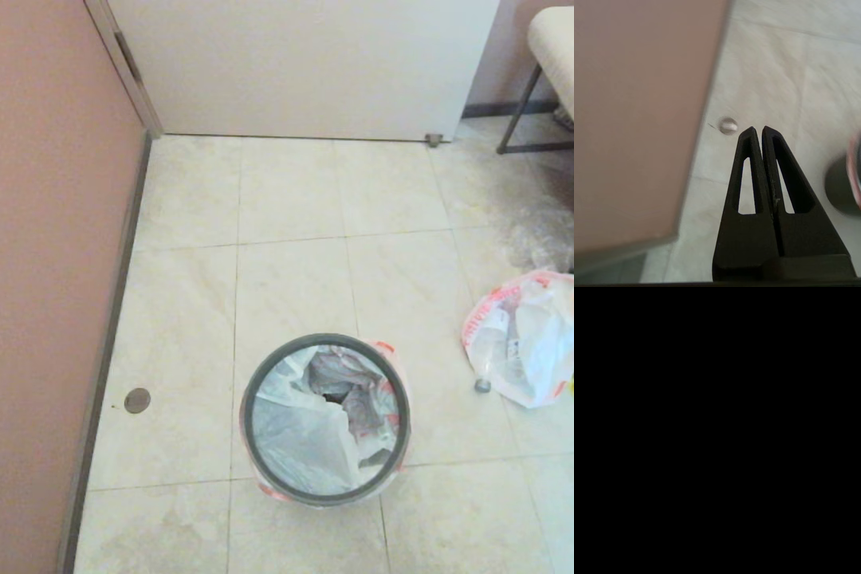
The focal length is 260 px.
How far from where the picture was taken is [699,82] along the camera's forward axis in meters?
0.785

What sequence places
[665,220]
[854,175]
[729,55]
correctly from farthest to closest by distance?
[729,55] → [665,220] → [854,175]

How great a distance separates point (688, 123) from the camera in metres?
0.726

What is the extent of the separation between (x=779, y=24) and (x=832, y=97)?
347 mm

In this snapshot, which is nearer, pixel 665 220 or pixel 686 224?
pixel 665 220

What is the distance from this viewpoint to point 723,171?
2.615 ft

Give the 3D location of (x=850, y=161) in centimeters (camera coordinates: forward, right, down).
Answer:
(51.9, 27.9, 3.6)

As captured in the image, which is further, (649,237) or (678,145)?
(678,145)

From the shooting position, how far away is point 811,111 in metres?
0.845

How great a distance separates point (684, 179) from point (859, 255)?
1.817ft

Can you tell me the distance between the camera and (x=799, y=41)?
93.7 cm

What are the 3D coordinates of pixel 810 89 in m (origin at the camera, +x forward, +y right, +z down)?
(0.872, 0.320, -0.187)

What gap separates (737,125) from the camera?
32.93 inches

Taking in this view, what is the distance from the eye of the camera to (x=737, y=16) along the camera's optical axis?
973 mm

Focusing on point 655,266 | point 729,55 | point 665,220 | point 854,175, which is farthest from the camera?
point 729,55

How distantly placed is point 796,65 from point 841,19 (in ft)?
0.941

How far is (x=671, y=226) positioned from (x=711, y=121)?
34.4cm

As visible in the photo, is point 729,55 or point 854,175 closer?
point 854,175

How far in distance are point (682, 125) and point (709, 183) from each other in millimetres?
213

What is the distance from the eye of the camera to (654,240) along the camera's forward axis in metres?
0.550

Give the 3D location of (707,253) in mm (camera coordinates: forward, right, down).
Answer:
(725, -27, 306)

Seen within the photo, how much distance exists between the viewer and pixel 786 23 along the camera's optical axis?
3.158ft

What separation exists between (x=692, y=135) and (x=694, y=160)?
8.0 centimetres
